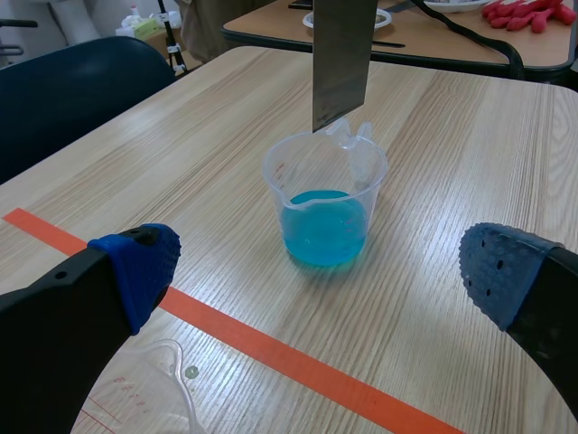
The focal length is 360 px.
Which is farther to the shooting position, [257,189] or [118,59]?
[118,59]

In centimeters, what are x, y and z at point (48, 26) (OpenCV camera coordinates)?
(-139.7, -113.7, 201.9)

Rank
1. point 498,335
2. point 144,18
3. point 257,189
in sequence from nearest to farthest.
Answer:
point 498,335 → point 257,189 → point 144,18

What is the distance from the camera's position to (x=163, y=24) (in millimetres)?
1764

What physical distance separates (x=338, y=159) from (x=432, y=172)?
0.434ft

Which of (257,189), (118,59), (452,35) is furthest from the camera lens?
(452,35)

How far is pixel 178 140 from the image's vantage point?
0.482 metres

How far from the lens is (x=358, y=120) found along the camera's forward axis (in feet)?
1.569

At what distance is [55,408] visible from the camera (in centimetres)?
7.4

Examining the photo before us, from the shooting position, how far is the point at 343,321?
270mm

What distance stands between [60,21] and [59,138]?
2014 millimetres

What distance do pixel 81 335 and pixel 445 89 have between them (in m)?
0.569

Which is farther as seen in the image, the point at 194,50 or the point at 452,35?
the point at 194,50

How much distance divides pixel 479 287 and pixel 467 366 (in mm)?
179

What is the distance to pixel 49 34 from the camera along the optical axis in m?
2.034

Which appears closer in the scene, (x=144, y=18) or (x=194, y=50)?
(x=194, y=50)

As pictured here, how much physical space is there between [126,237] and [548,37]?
0.804 metres

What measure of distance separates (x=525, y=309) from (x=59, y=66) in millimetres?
681

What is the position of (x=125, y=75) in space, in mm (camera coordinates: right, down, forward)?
(-282, -253, 599)

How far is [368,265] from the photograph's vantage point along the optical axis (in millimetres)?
305

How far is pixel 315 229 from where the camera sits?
10.66 inches

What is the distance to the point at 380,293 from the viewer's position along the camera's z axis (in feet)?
0.931

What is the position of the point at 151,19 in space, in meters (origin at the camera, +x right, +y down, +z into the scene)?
(-0.740, -1.082, 1.854)
